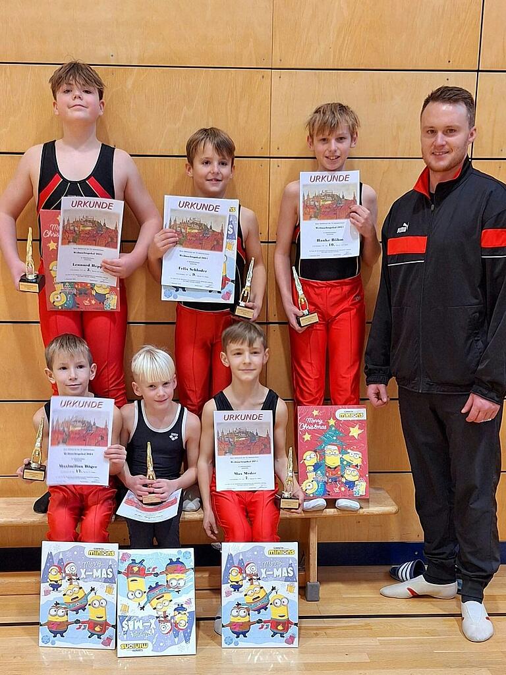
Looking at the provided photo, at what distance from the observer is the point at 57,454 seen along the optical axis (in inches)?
88.9

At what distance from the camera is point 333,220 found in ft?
7.97

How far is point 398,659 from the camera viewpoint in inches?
82.9

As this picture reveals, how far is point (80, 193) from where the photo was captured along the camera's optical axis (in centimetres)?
237

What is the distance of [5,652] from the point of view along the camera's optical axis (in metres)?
2.11

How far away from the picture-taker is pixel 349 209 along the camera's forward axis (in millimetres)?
2418

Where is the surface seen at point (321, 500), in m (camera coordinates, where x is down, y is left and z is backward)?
(0.61, -0.26, -2.43)

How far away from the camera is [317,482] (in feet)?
8.06

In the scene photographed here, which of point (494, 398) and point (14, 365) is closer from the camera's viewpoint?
point (494, 398)

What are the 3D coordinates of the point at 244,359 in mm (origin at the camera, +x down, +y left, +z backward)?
(78, 32, -2314)

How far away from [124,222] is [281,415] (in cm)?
98

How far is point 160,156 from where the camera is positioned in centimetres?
254

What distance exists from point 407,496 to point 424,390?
2.46 feet

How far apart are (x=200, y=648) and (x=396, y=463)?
3.64 feet

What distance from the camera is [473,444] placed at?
219cm

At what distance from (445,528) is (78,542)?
1.31 m

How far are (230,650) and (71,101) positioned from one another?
1.97 meters

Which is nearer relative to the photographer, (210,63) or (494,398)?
(494,398)

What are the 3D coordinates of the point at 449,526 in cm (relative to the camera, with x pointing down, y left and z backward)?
(70, -73, -239)

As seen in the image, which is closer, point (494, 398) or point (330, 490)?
point (494, 398)

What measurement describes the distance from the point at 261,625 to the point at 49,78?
2118 mm
